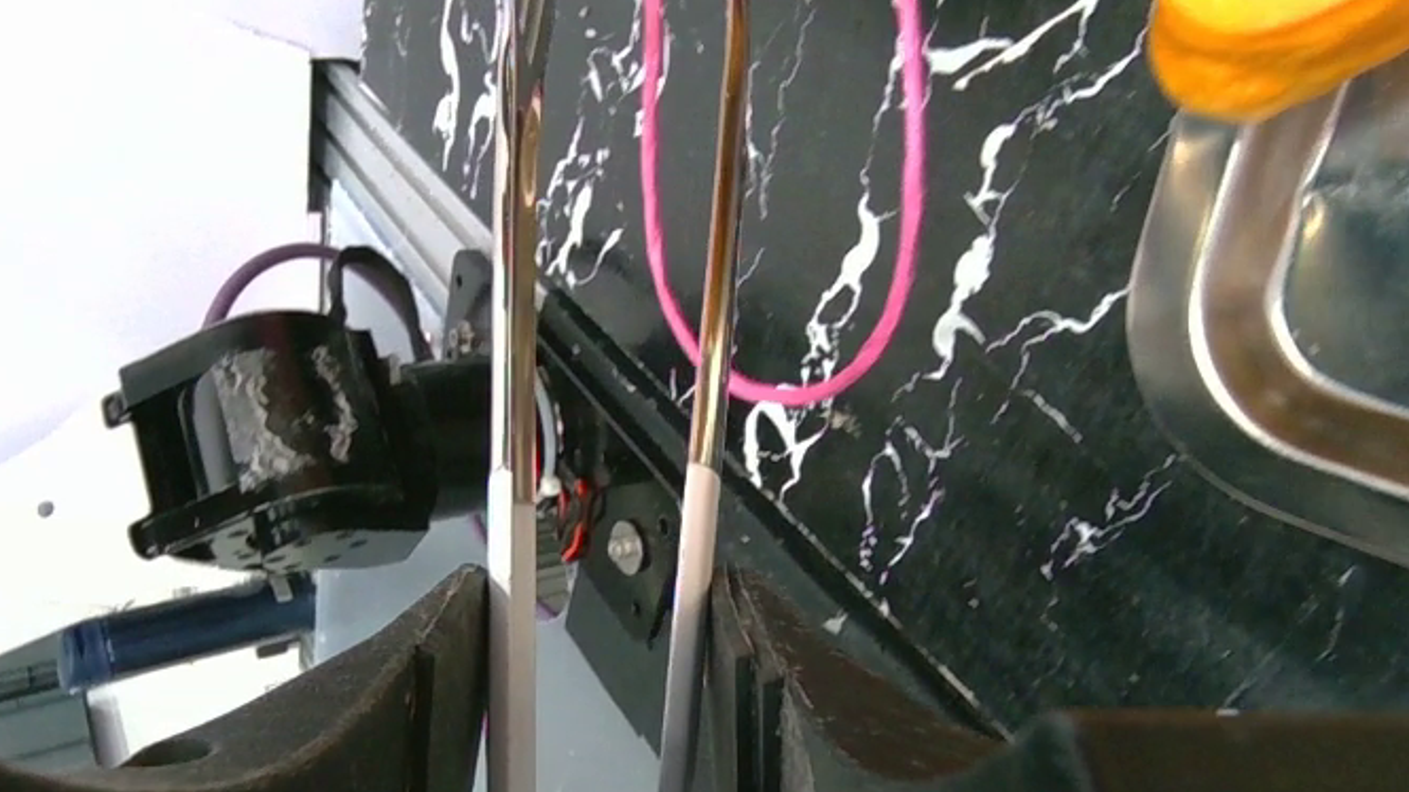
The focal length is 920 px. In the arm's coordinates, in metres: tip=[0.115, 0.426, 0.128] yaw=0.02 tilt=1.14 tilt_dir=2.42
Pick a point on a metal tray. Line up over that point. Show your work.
Metal tray: pixel (1340, 303)
Spot straight below the gripper: (1015, 498)
Gap right in the image: about 0.058 m
Gap up in the image: about 0.045 m
Image right, in the arm's axes = (cos(yaw), sin(yaw)) = (cos(0.02), sin(0.02)) = (1.000, 0.020)
Image up, in the arm's axes = (-sin(yaw), cos(yaw)) = (-0.020, 1.000)
Move = gap right * image right + gap up * image up = 0.058 * (1.000, 0.020) + 0.045 * (-0.020, 1.000) = (0.057, 0.046) m
Target = tip + move = (0.115, 0.426) + (0.057, 0.046) = (0.172, 0.472) m
Length of the move = sqrt(0.057^2 + 0.046^2) = 0.073 m
Lined up already (within 0.02 m)? 0.073 >= 0.02, so no
